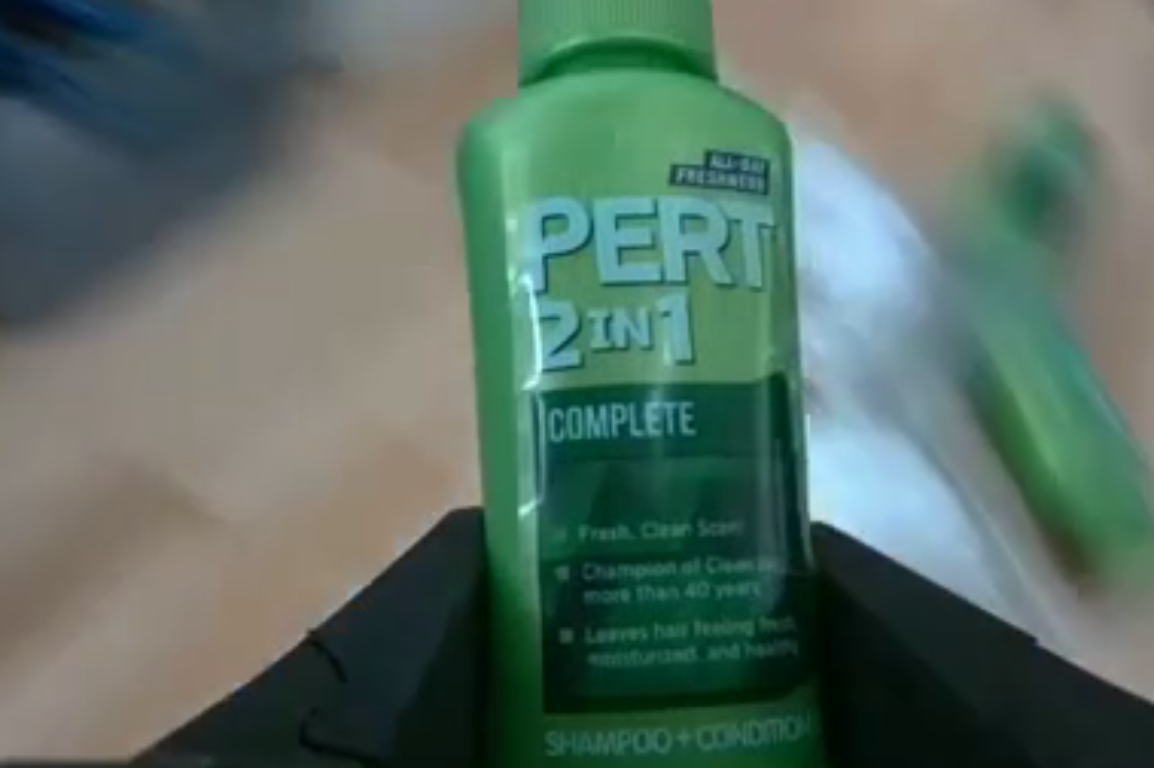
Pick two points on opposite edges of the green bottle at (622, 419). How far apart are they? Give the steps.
Actual size ≈ 3.0 cm
Edge pixels: (479, 423), (802, 415)
Apparent size = √((802 - 479)² + (423 - 415)²) = 323 px
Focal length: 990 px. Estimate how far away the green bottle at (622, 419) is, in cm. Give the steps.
Distance = focal length × actual size / apparent size = 990 × 3.0 / 323 = 9.2 cm
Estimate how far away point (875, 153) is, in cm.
38.4
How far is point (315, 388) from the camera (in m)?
0.288
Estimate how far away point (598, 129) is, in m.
0.091
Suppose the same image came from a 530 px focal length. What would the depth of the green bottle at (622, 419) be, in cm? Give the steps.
Distance = focal length × actual size / apparent size = 530 × 3.0 / 323 = 4.9 cm
